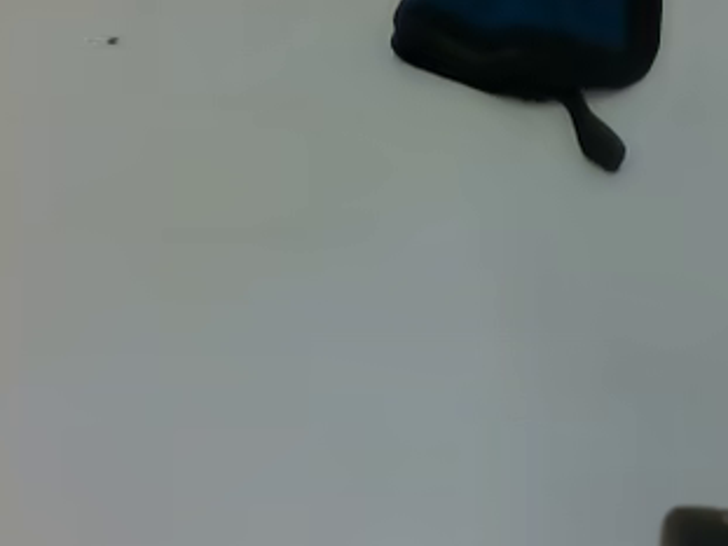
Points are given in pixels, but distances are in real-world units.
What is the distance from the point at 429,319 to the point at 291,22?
145 millimetres

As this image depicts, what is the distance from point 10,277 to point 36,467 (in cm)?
7.5

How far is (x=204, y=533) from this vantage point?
48.3 centimetres

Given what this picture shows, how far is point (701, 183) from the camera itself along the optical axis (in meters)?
0.53

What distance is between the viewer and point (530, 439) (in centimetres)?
48.8

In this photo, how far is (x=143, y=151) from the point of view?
0.55 m

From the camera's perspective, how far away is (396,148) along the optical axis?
1.791 ft

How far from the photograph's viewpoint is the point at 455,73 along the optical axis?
0.56m

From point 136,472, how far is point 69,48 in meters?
0.18

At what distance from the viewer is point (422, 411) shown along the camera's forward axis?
496 mm

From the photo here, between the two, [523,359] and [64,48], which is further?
[64,48]

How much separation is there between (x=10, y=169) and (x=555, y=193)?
8.21 inches

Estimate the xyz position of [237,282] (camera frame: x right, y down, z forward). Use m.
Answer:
(-0.046, 0.003, 0.525)

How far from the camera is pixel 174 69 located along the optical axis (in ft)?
1.87

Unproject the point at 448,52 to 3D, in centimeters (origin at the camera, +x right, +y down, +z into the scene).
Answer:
(3.3, -8.7, 55.5)

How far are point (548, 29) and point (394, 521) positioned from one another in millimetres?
202

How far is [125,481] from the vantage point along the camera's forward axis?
1.619 feet

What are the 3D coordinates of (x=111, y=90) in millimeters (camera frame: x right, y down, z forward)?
(-100, -72, 568)

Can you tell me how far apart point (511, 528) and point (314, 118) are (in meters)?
0.18

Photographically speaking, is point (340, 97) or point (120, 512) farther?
point (340, 97)
